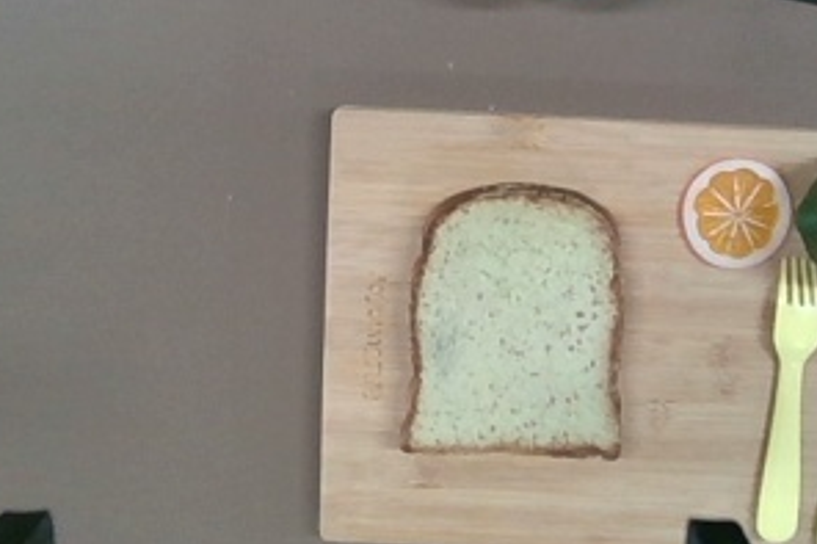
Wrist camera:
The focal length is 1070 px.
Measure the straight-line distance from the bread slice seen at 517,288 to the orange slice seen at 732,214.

4.6 in

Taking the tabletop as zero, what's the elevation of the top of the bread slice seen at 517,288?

0.6 in

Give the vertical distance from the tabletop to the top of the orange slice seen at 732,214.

0.7 in

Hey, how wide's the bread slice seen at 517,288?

4.3 in

